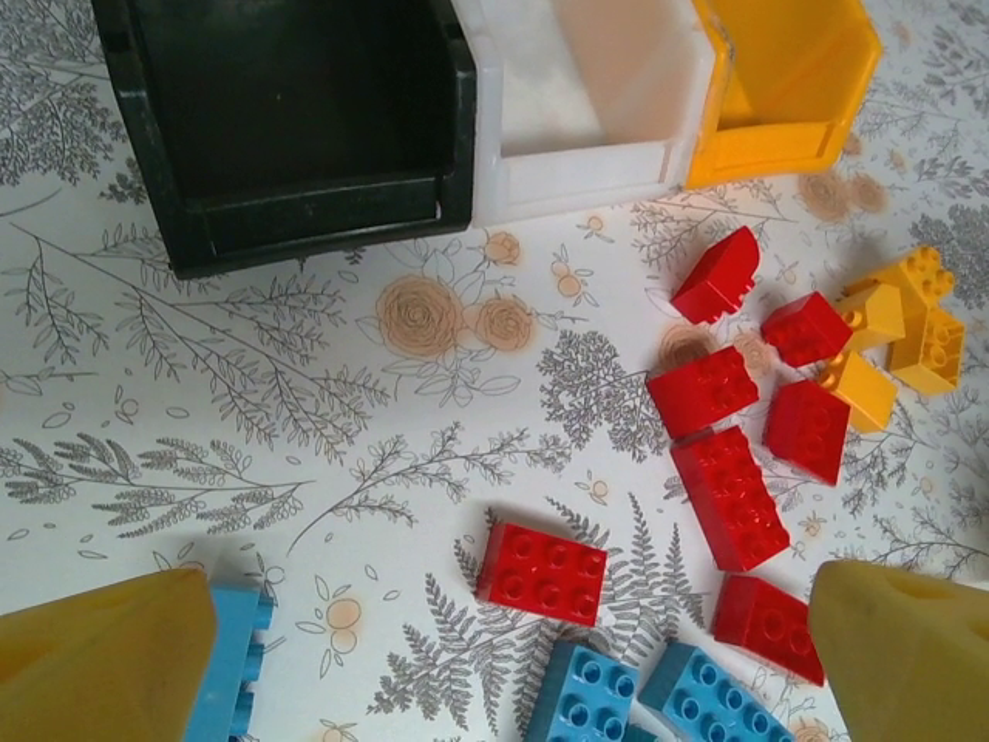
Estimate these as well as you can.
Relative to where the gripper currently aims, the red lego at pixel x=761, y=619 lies 116 millimetres to the right and 146 millimetres down.
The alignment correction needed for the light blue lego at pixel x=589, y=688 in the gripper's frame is 34 millimetres to the right and 146 millimetres down.
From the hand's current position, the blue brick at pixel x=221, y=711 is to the left.
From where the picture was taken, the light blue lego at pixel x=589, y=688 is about 239 millimetres away.
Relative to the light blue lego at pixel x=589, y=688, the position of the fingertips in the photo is higher.
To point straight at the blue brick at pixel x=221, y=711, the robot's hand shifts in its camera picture down.
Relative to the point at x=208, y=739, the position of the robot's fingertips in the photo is higher.
